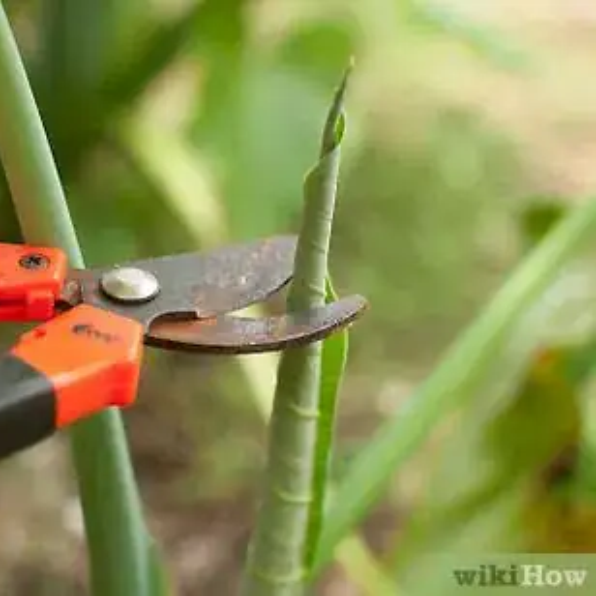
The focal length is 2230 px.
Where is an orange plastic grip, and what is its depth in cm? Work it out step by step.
Location: (86, 360)
Edge pixels: (16, 345), (138, 372)
Size in the image = √((138 - 16)² + (372 - 345)²) = 125 px
Physical size ≈ 3.4 cm
Distance from the camera = focal length × physical size / size in the image = 2230 × 3.4 / 125 = 60.7 cm
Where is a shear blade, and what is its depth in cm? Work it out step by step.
Location: (256, 329)
Edge pixels: (146, 343), (366, 308)
Size in the image = √((366 - 146)² + (343 - 308)²) = 223 px
Physical size ≈ 6.5 cm
Distance from the camera = focal length × physical size / size in the image = 2230 × 6.5 / 223 = 65.0 cm
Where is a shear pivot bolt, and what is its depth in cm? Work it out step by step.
Location: (130, 285)
Edge pixels: (101, 281), (159, 287)
Size in the image = √((159 - 101)² + (287 - 281)²) = 58 px
Physical size ≈ 1.7 cm
Distance from the camera = focal length × physical size / size in the image = 2230 × 1.7 / 58 = 65.4 cm
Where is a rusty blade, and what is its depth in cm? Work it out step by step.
Location: (198, 281)
Edge pixels: (62, 298), (293, 264)
Size in the image = √((293 - 62)² + (298 - 264)²) = 233 px
Physical size ≈ 7.1 cm
Distance from the camera = focal length × physical size / size in the image = 2230 × 7.1 / 233 = 68.0 cm
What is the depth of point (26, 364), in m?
0.588
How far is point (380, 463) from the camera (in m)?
0.797
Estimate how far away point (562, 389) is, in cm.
90.4
